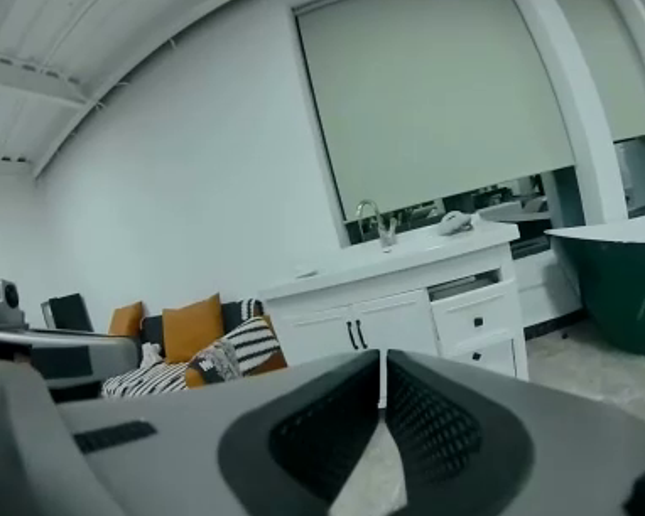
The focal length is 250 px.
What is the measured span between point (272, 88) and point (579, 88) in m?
1.965

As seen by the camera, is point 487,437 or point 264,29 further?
point 264,29

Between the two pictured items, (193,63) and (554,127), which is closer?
(554,127)

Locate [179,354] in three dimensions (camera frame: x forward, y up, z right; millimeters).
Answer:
(1662, -658, -975)

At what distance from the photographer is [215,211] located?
1722 millimetres

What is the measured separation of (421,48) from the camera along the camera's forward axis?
1.243 metres

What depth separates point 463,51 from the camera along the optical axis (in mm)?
1155

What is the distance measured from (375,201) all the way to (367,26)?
126.1 cm

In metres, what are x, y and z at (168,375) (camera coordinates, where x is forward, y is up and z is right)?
(1.495, -0.733, -0.979)

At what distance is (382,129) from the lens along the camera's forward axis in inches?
56.52

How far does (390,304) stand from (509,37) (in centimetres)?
189.0

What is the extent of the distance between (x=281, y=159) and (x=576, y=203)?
2.204m

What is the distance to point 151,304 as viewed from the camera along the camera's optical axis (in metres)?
2.134

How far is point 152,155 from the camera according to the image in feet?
6.143

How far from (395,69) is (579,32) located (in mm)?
1495

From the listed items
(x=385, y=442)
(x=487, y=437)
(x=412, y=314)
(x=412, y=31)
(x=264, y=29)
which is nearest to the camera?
(x=487, y=437)

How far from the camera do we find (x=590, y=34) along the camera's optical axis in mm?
760

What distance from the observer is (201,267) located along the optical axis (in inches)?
72.48

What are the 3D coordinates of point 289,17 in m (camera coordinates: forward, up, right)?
(1.395, 1.688, -0.332)

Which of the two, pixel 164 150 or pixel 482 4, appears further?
pixel 164 150

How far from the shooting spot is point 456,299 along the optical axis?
2.451 feet

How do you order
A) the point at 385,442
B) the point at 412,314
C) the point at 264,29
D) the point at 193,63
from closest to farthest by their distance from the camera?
the point at 412,314 → the point at 385,442 → the point at 264,29 → the point at 193,63

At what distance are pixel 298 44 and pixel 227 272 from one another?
65.33 inches
